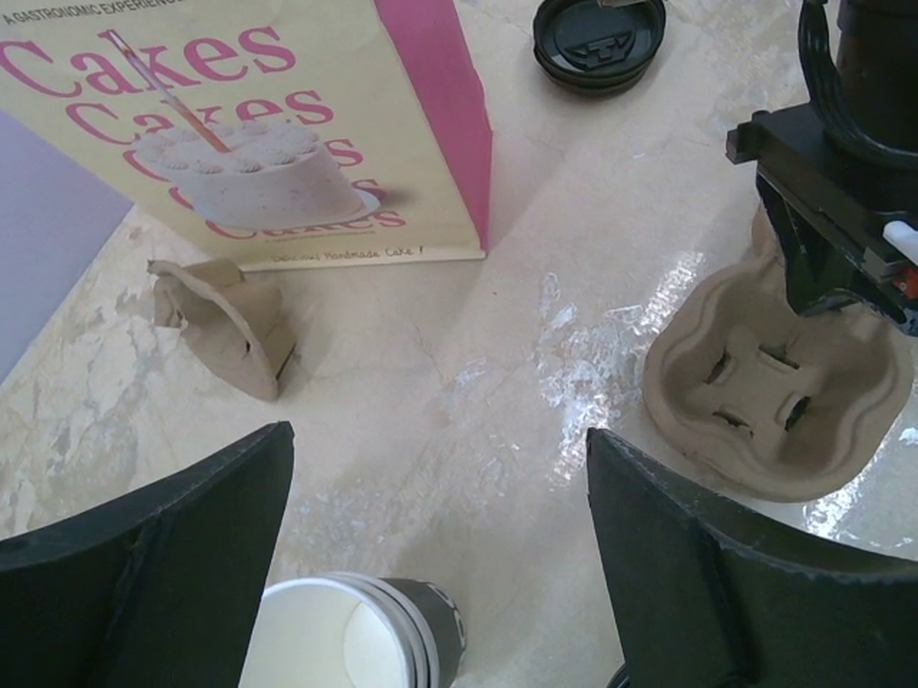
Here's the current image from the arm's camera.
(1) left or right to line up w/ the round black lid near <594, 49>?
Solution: right
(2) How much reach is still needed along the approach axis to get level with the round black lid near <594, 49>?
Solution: 34.7 cm
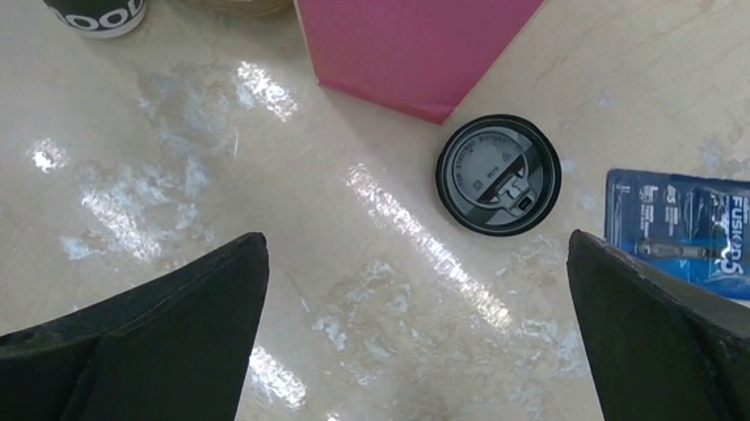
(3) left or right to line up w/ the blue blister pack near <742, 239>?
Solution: right
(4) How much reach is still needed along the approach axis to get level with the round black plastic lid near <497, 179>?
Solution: 17.6 cm
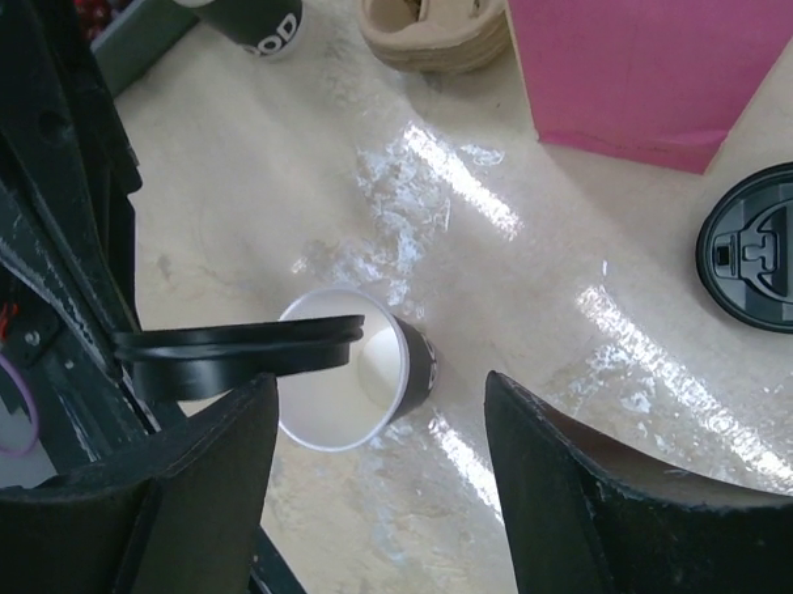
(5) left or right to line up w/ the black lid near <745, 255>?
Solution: right
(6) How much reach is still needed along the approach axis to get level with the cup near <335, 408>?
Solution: 9.6 cm
